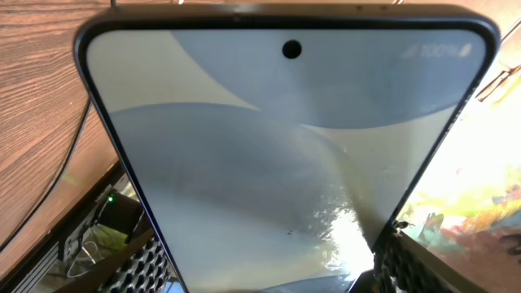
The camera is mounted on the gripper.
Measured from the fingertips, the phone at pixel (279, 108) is 5.4 cm away.
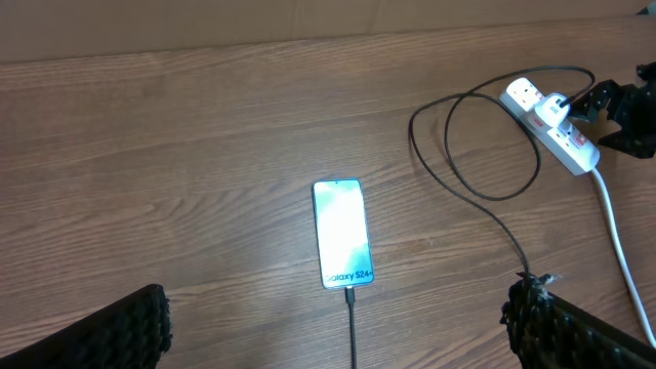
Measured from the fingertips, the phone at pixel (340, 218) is 40.5 cm away.
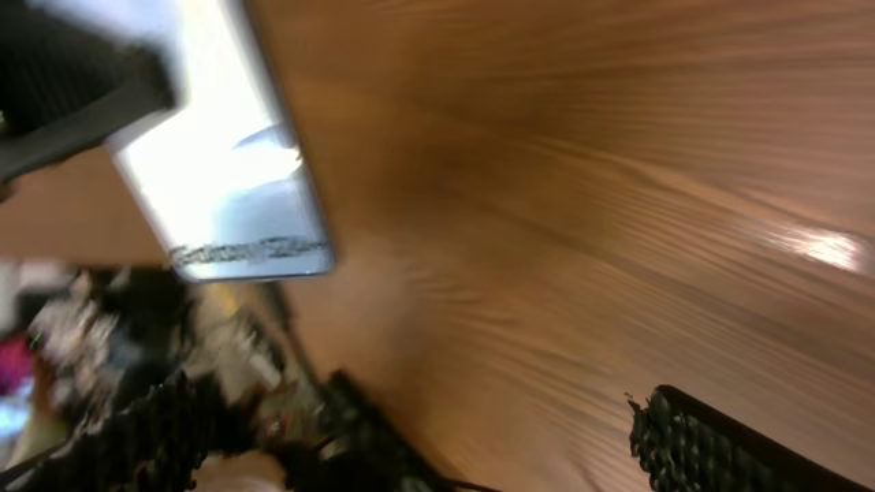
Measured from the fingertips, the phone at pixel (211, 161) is 11.6 cm away.
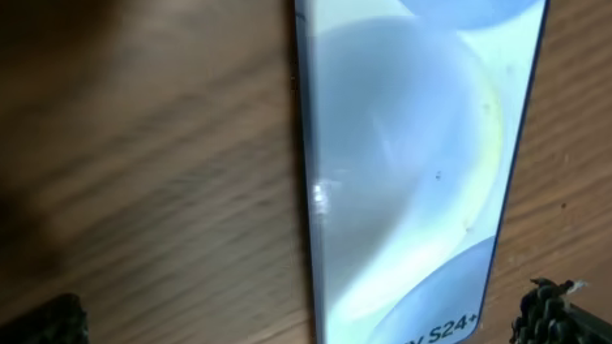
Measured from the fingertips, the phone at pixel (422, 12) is 7.9 cm away.
